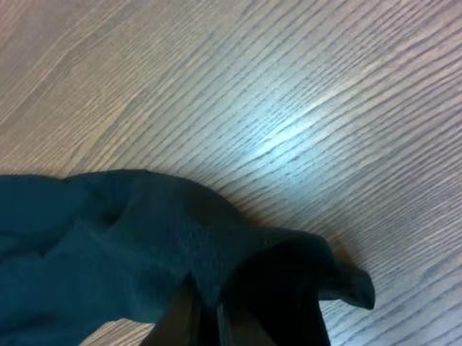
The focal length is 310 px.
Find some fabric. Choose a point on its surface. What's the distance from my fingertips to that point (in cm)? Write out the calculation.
Where the fingertips would meet: at (207, 286), depth ≈ 9.5 cm
Fabric: at (44, 256), depth ≈ 35.4 cm
Ahead = object depth − fingertip depth = 35.4 − 9.5 = 25.9 cm
Right of the fingertips ≈ -18.6 cm
Down from the fingertips ≈ 6.2 cm
Total distance = √(ahead² + right² + down²) = √(25.9² + (-18.6)² + 6.2²) = 32.5 cm
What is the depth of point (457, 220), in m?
0.24
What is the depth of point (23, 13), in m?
0.39
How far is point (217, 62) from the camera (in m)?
0.31
